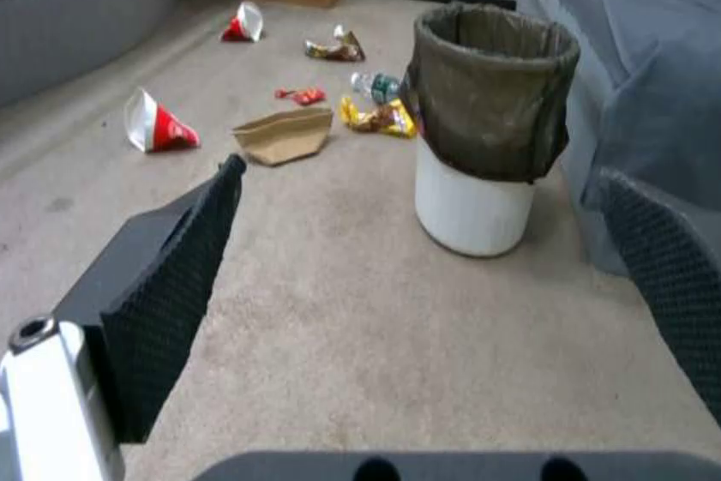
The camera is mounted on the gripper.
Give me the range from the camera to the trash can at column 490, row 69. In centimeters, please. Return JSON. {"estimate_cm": 53.8}
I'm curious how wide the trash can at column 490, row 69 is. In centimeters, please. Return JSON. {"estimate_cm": 22.7}
